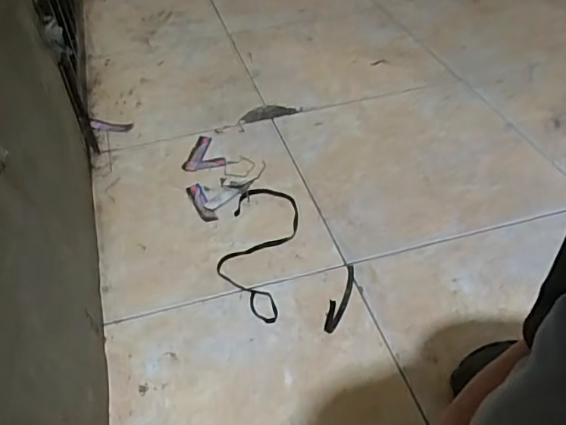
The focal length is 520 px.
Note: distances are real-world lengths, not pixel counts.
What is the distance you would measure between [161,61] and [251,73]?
0.208 meters

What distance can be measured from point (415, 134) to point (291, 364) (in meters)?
0.541

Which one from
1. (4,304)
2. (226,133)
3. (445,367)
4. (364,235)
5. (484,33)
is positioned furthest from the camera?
(484,33)

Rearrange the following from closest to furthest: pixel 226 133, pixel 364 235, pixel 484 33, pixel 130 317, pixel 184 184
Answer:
pixel 130 317
pixel 364 235
pixel 184 184
pixel 226 133
pixel 484 33

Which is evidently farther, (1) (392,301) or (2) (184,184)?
(2) (184,184)

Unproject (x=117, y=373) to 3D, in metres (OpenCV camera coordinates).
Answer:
(-0.203, 0.199, 0.624)

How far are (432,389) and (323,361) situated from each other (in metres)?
0.128

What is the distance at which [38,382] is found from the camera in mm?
384

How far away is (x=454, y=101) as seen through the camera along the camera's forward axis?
106.6 centimetres

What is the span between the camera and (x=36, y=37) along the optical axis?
0.674m

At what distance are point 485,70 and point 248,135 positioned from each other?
55.5 centimetres

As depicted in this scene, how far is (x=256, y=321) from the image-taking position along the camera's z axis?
0.676m

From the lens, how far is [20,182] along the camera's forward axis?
0.478 meters

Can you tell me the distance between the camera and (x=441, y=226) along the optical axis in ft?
2.611

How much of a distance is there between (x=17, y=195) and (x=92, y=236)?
29.6cm

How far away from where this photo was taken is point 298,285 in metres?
0.718

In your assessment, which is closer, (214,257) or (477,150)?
(214,257)

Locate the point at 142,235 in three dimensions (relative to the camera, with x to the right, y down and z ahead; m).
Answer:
(-0.219, 0.037, 0.802)

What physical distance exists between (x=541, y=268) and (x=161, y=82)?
80.0cm

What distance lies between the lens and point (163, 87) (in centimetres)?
108.8

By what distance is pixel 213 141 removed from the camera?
96.8cm

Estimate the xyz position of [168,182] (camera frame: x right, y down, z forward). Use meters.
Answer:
(-0.196, -0.050, 0.891)

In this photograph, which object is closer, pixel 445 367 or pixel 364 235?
pixel 445 367
